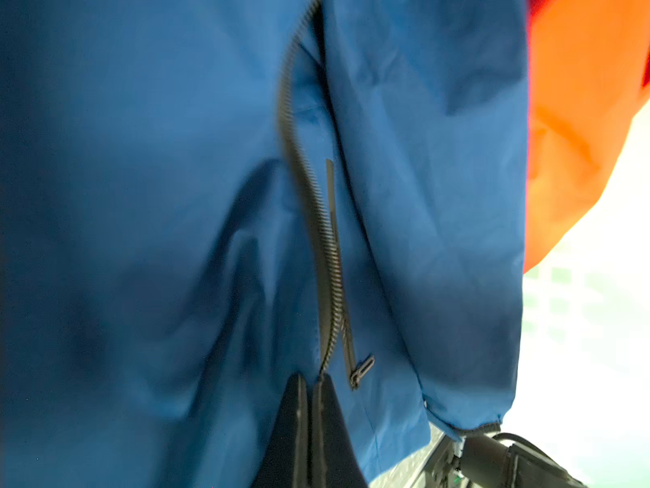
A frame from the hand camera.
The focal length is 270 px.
The spot at pixel <433, 149> is how far from the camera? (Unit: centimeters)
The distance between the lens and the spot at pixel <433, 149> is 17.2 cm.
The spot at pixel <468, 247> is how far from the camera? (Unit: centimeters)
The distance between the lens and the spot at pixel <468, 247> is 21.2 cm.
The spot at pixel <451, 265> is how far from the camera? (Unit: centimeters)
The distance between the lens and the spot at pixel <451, 265> is 22.0 cm.
The spot at pixel <496, 328> is how far from the camera? (Unit: centimeters)
The distance between the lens and the spot at pixel <496, 328> is 25.2 cm.
